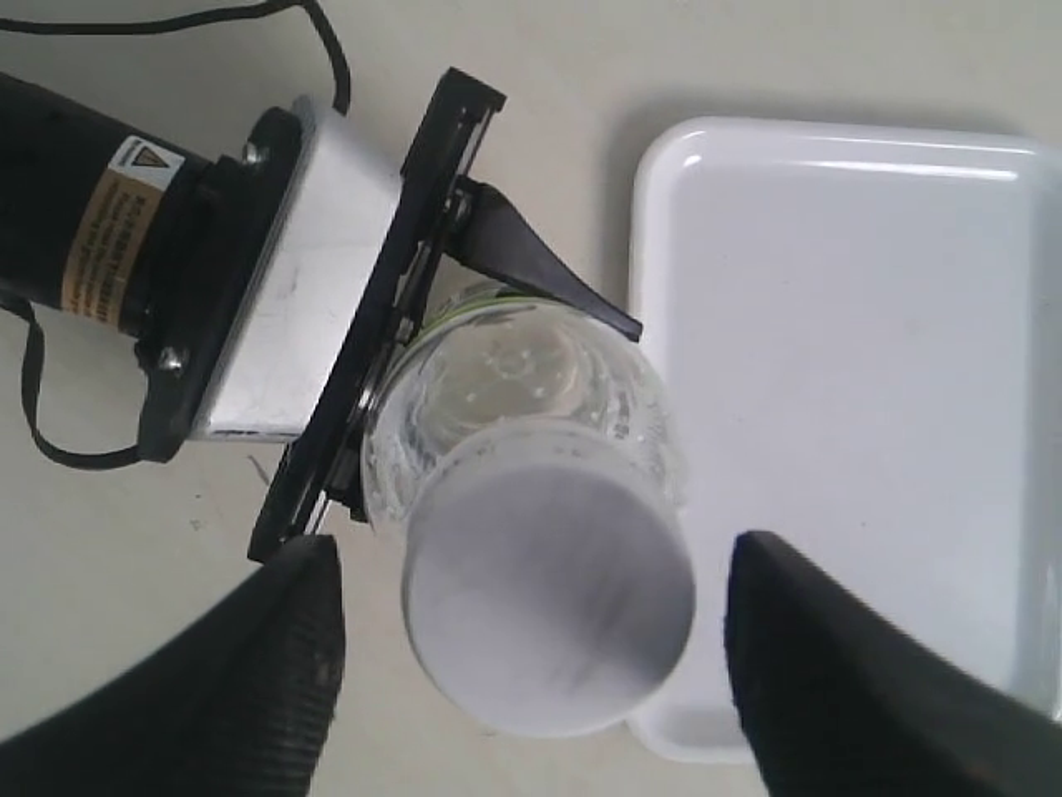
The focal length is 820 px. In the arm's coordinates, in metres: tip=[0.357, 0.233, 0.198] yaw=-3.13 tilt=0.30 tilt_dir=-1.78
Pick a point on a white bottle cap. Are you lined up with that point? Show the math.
White bottle cap: at (548, 611)
Spot straight below the gripper: (538, 596)
Gap right in the picture: about 0.000 m
Gap up in the picture: about 0.003 m
Picture right, in the arm's axes = (cos(yaw), sin(yaw)) = (cos(-3.13), sin(-3.13)) = (-1.000, -0.012)
Picture up, in the arm's axes = (-sin(yaw), cos(yaw)) = (0.012, -1.000)
Move = gap right * picture right + gap up * picture up = 0.000 * (-1.000, -0.012) + 0.003 * (0.012, -1.000) = (0.000, -0.003) m
Target = tip + move = (0.357, 0.233) + (0.000, -0.003) = (0.357, 0.230) m
Distance to move = sqrt(0.000^2 + (-0.003)^2) = 0.003 m
Lined up (within 0.02 m)? 0.003 < 0.02, so yes
